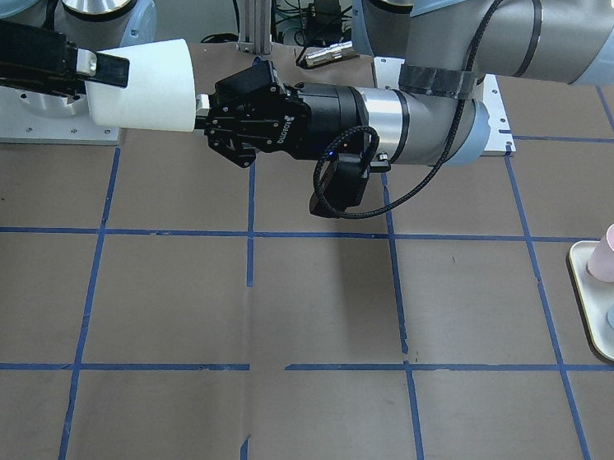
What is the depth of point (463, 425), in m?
0.826
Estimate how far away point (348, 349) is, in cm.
87.3
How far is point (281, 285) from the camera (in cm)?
92.4
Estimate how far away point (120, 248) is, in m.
0.944
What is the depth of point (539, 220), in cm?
101.3
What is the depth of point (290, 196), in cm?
100.7
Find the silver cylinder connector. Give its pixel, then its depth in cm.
(337, 51), 118.0 cm
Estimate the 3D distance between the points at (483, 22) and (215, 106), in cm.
26.8
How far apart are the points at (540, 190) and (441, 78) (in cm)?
56.3
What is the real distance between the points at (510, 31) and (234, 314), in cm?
54.3
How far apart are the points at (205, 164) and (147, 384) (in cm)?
41.8
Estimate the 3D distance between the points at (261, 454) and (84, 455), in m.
0.239
